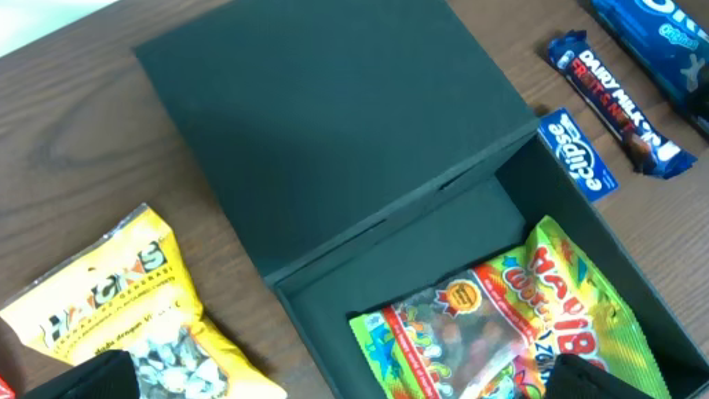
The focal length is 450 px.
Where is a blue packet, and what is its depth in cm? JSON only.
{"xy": [667, 40], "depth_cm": 36.5}
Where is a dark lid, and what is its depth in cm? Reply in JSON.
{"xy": [336, 92], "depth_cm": 28.3}
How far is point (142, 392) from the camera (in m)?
0.285
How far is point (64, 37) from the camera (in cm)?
37.6
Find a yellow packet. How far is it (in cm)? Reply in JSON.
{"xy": [112, 302], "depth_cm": 27.8}
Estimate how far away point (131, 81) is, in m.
0.368
